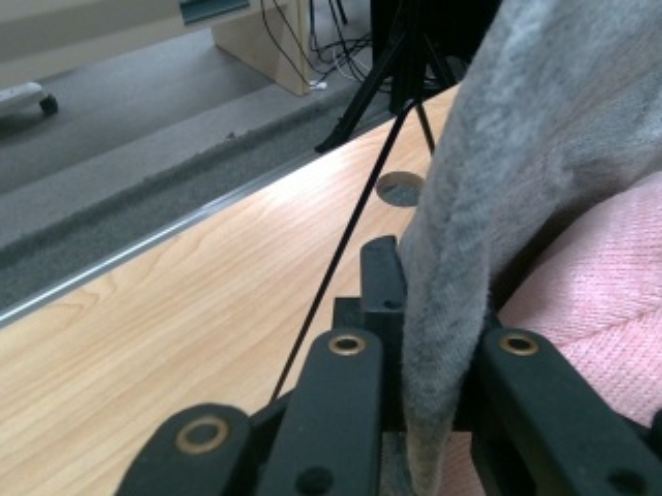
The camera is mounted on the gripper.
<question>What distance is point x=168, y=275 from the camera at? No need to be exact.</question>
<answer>About 34 cm.</answer>
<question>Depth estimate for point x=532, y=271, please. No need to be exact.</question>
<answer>About 12 cm.</answer>
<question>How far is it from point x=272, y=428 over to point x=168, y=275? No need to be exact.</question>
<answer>About 30 cm.</answer>
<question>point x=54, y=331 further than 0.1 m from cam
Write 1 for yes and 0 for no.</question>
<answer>1</answer>
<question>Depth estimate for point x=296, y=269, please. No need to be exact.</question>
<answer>About 35 cm.</answer>
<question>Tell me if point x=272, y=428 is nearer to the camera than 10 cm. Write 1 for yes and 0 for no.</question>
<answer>1</answer>
